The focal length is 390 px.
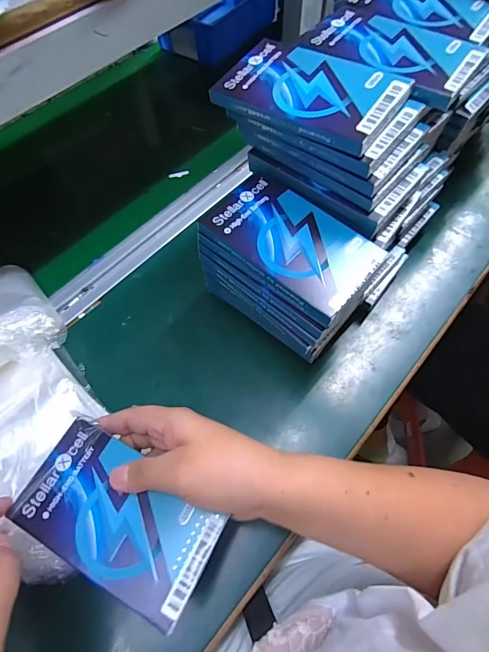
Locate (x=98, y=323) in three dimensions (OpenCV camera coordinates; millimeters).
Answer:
(-154, -3, 410)

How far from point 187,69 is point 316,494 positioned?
0.689 meters

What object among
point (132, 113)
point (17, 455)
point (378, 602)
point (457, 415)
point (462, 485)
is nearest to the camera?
point (378, 602)

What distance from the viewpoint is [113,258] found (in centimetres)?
45.6

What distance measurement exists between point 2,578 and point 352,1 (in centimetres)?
51.8

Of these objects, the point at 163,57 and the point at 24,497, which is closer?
the point at 24,497

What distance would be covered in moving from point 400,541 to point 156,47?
773 millimetres

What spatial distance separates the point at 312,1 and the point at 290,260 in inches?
12.20

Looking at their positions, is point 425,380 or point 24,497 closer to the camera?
point 24,497

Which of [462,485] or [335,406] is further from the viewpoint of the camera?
[335,406]

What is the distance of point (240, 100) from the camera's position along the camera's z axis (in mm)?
302

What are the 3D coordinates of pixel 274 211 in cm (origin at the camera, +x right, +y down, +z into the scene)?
(2.4, -9.3, 31.6)

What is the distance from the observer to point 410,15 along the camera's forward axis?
33.5 centimetres

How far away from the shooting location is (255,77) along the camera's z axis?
304 mm

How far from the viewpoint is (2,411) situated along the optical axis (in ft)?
1.129

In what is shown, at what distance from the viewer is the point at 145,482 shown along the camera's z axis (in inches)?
9.93

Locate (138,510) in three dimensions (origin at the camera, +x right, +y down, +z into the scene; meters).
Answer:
(-0.071, 0.124, 0.262)

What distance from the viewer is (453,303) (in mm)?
406

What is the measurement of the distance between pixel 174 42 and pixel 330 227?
523mm

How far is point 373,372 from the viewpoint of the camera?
37.6cm

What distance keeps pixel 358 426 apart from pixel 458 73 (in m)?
0.293

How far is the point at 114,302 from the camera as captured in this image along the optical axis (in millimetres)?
423

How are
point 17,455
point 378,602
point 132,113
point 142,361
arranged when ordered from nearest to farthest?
point 378,602 → point 17,455 → point 142,361 → point 132,113
